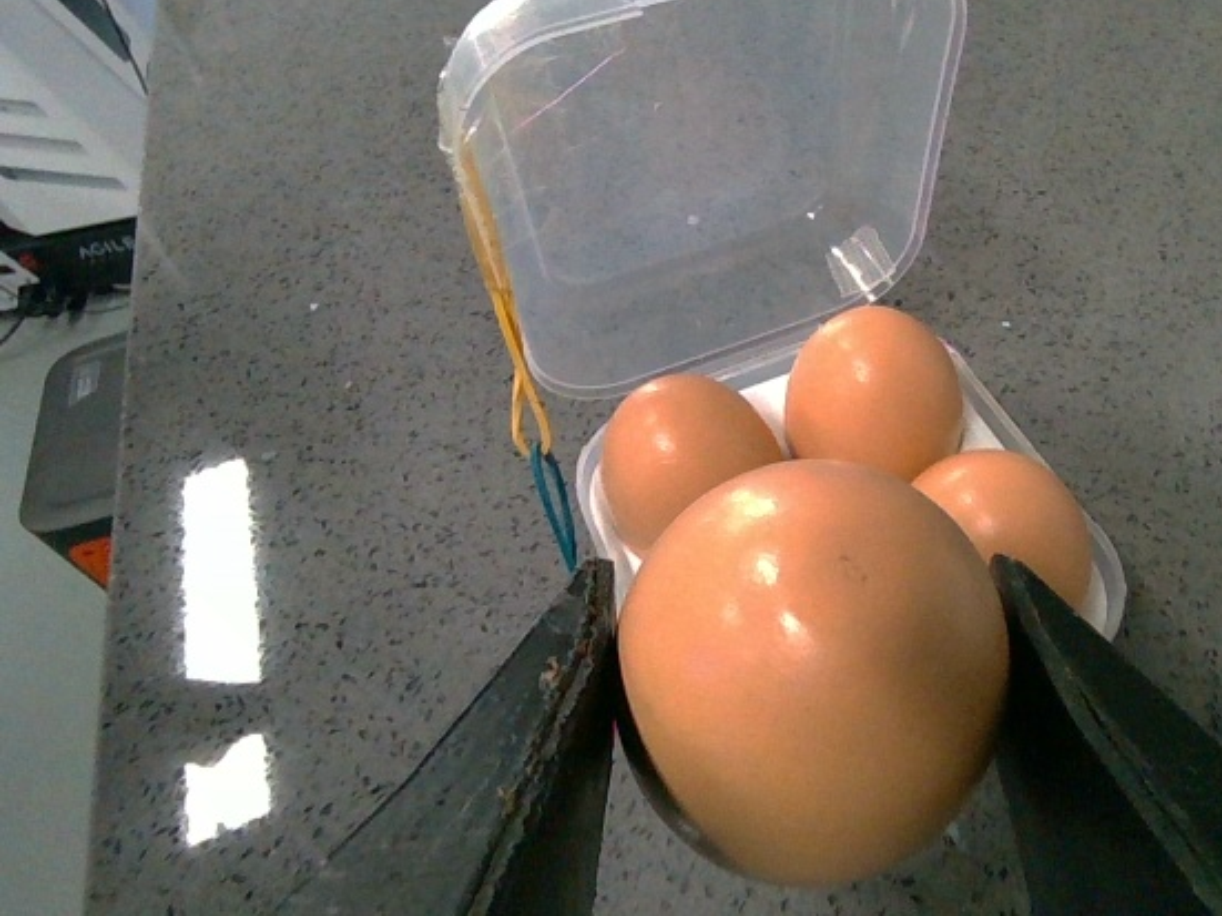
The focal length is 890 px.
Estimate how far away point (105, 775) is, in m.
0.204
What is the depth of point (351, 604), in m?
0.227
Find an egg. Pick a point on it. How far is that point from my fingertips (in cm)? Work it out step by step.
Where the fingertips would meet: pixel (780, 593), depth ≈ 10.0 cm
Egg: pixel (815, 650), depth ≈ 7.8 cm
Ahead = object depth − fingertip depth = 7.8 − 10.0 = -2.2 cm
Right of the fingertips ≈ 0.1 cm
Down from the fingertips ≈ 0.0 cm
Straight-line distance = √(ahead² + right² + down²) = √((-2.2)² + 0.1² + 0.0²) = 2.2 cm
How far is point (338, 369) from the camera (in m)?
0.284
